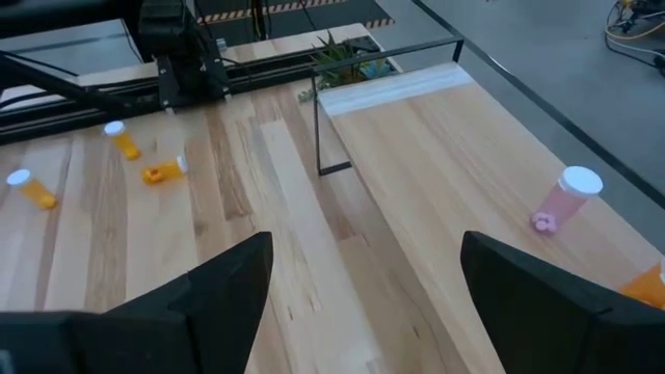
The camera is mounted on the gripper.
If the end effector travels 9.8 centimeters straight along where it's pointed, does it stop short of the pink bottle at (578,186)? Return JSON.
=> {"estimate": true}
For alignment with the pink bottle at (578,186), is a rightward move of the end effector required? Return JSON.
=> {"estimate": true}
